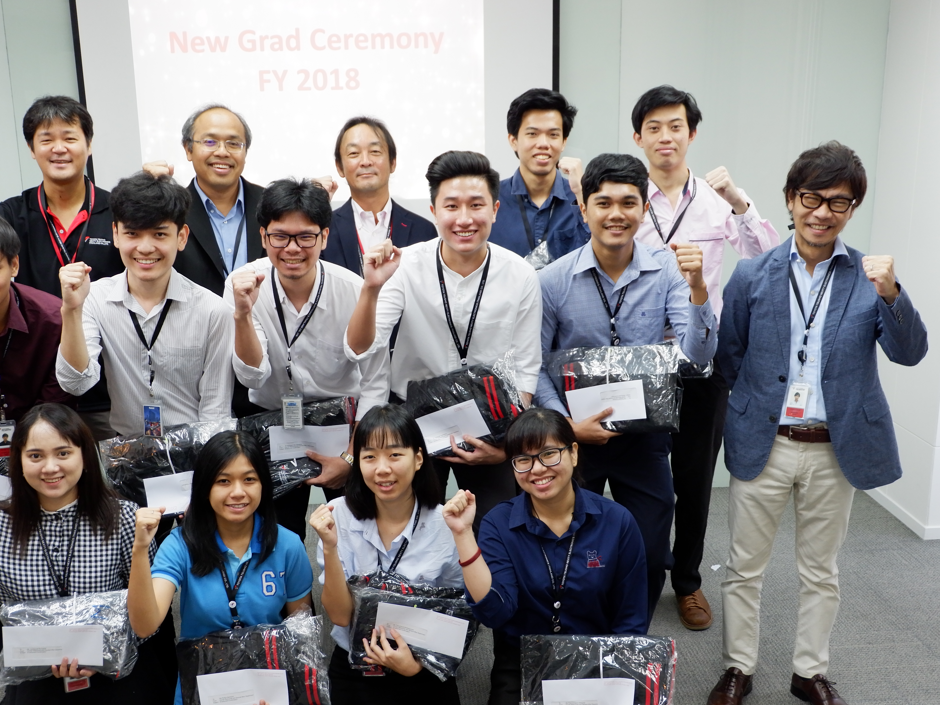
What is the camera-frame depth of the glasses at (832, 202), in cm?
281.3
